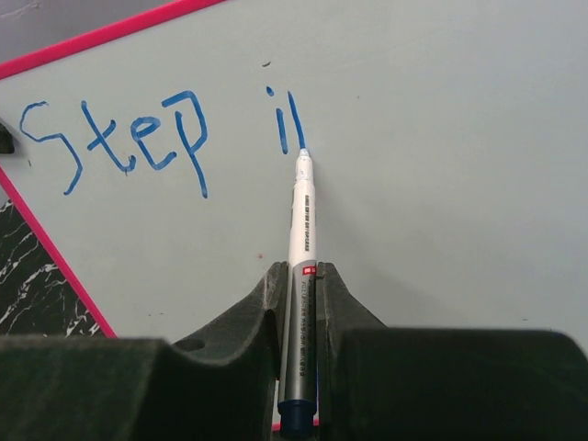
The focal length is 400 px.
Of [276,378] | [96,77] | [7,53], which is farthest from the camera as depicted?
[7,53]

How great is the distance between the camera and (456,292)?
213 millimetres

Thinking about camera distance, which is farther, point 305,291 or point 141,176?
point 141,176

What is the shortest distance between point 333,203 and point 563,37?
121 mm

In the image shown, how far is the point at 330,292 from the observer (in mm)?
107

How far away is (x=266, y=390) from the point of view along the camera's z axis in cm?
8.7

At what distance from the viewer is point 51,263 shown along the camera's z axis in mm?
490

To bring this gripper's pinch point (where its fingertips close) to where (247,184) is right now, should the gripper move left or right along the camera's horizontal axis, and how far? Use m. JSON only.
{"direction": "left", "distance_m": 0.026}

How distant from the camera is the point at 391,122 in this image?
0.179 m

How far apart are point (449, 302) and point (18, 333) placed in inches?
18.10

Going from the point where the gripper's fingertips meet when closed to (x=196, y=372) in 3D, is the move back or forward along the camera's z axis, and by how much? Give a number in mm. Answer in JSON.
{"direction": "back", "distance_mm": 105}

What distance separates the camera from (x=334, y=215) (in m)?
0.204

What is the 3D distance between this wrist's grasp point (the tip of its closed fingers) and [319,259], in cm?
6.8

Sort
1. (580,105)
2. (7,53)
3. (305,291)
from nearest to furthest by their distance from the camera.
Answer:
(305,291) → (580,105) → (7,53)

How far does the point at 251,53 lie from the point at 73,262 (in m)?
0.162

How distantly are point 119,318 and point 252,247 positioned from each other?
0.105m

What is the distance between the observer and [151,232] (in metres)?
0.226

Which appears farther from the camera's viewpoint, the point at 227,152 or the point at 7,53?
the point at 7,53

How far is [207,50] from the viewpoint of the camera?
17.9 centimetres

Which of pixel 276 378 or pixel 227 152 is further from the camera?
pixel 227 152

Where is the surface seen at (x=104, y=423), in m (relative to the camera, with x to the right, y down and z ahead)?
(-0.014, 0.015, 0.030)

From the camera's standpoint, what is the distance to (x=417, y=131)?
0.178 meters

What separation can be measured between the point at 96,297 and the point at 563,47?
0.277 metres

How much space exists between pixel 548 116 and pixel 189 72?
16.1cm

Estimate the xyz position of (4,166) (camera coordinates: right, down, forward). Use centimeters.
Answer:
(-15.3, -2.8, 22.1)

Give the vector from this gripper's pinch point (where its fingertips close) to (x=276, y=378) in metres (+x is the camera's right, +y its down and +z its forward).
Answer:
(-0.008, 0.022, -0.045)

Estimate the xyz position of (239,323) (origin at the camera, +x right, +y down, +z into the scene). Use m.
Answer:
(-0.012, 0.023, 0.087)
